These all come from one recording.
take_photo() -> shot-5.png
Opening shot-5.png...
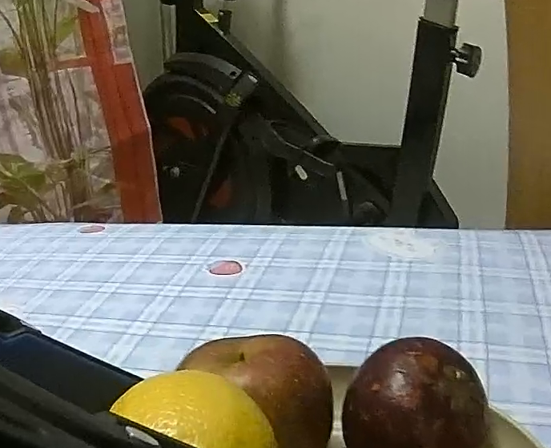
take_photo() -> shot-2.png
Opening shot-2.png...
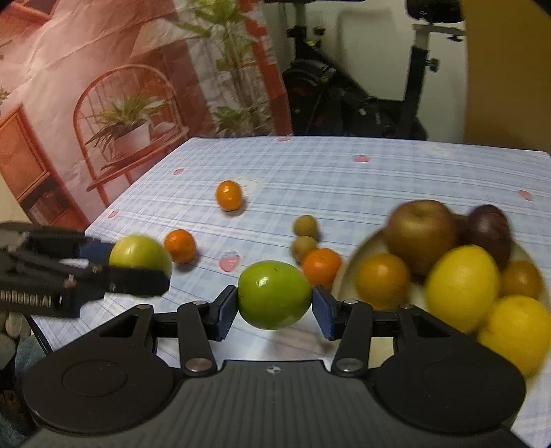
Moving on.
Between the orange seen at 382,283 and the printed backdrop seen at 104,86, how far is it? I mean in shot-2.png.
97.2 cm.
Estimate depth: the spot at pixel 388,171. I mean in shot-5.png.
109.8 cm.
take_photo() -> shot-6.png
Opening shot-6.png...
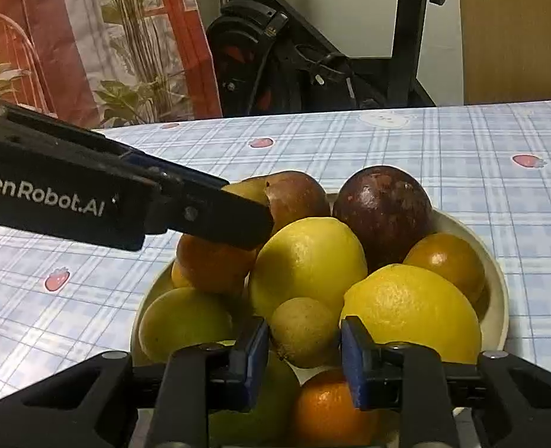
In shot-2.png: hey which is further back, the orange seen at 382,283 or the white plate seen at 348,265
The white plate.
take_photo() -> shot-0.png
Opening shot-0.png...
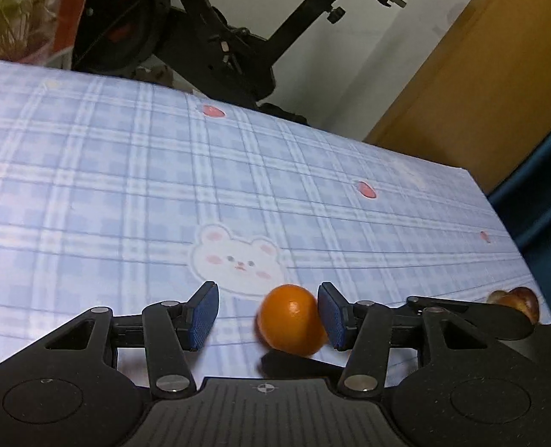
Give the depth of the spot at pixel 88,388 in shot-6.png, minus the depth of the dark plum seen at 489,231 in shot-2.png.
-7.2 cm.
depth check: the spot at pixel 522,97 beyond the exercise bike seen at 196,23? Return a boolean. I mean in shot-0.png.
False
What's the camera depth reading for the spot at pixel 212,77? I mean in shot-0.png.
89.3 cm.
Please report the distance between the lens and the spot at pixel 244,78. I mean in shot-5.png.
120.3 cm.
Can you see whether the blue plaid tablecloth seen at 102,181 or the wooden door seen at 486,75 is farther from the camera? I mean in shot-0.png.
The wooden door.
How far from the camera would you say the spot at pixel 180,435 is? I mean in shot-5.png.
13.1 cm.
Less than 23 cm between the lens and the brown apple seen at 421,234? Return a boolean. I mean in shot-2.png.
True
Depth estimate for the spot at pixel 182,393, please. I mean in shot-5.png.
14.4 cm.
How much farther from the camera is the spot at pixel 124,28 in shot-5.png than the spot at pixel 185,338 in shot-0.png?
111.0 cm.
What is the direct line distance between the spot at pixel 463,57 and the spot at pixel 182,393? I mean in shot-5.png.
87.8 cm.
